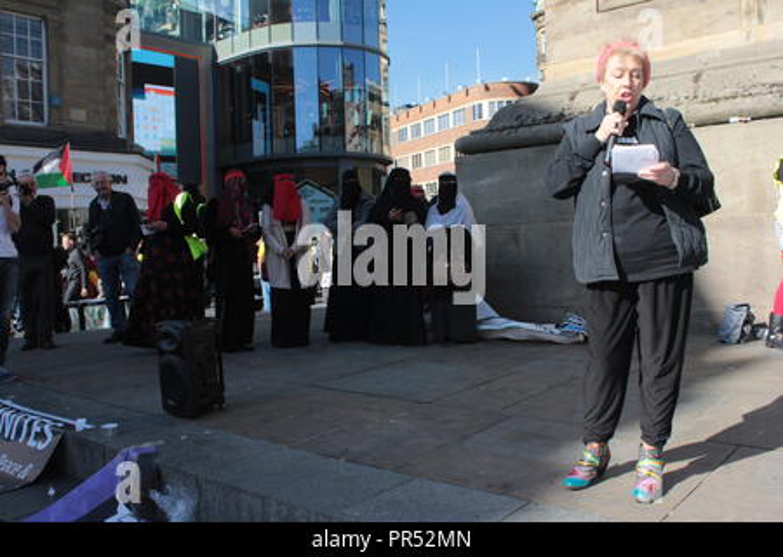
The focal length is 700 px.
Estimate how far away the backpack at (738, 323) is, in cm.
567.6
